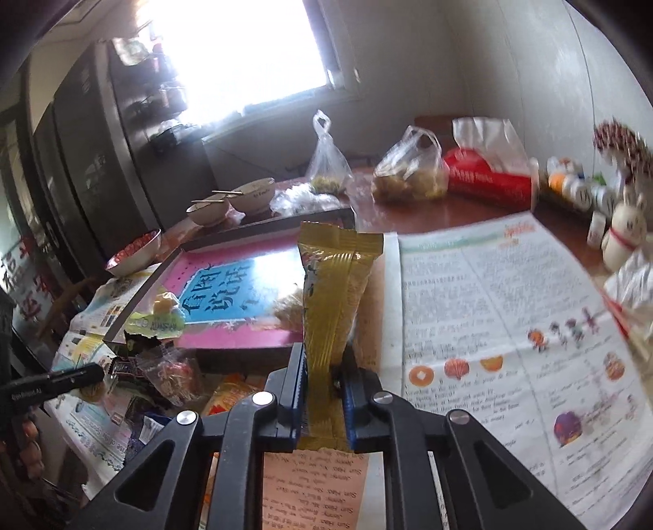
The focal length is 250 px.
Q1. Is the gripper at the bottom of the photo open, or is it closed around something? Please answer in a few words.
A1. Closed around an object

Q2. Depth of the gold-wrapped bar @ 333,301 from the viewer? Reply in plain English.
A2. The range from the camera to the gold-wrapped bar @ 333,301 is 98mm.

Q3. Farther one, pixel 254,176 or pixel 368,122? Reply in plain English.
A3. Comparing pixel 368,122 and pixel 254,176, the more distant object is pixel 254,176.

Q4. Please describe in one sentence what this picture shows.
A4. A black gripper holds a gold-coloured packet above a cluttered table bearing illustrated papers with writing, bowls, plastic bags and other items, with a dark refrigerator and a bright window in the background.

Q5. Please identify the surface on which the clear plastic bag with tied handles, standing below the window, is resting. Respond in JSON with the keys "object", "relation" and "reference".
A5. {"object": "clear plastic bag with tied handles", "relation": "on", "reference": "table"}

